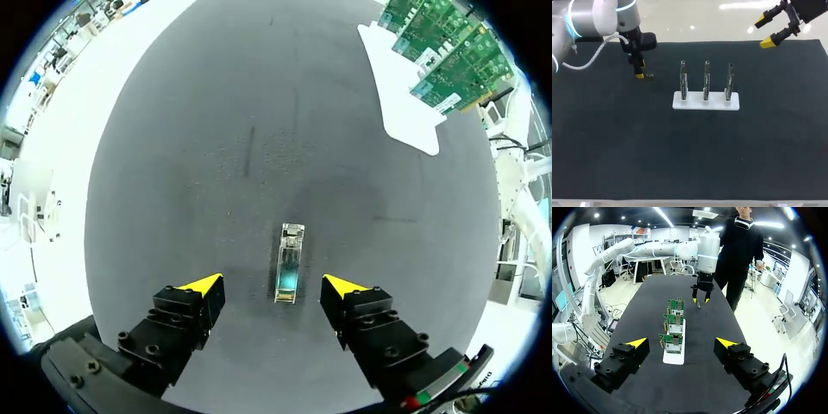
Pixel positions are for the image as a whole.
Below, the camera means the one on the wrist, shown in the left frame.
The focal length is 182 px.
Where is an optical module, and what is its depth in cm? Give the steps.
Pixel: (290, 264)
Opposite edges: (277, 262), (299, 264)
Size in the image = √((299 - 277)² + (264 - 262)²) = 22 px
Real size ≈ 1.5 cm
Distance from the camera = focal length × real size / size in the image = 182 × 1.5 / 22 = 12.4 cm
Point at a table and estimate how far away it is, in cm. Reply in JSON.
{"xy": [216, 129], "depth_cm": 13.0}
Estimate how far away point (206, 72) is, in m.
0.134
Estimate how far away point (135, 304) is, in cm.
11.3
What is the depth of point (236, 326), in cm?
11.8
